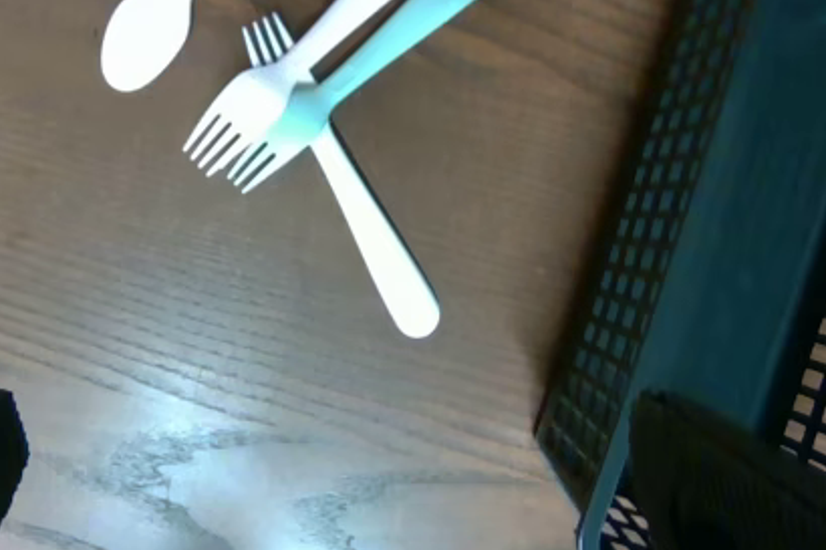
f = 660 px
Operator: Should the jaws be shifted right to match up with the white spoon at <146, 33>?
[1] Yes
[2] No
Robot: 2
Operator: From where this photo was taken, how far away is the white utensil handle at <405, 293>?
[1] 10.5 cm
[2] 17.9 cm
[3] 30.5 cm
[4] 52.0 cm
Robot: 3
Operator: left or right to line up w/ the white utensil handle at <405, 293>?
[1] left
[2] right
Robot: 2
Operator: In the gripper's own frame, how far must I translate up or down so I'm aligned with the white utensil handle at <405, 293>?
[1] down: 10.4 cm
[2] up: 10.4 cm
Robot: 1
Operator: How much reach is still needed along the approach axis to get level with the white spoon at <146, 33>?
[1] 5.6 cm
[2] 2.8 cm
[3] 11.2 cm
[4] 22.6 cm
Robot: 4
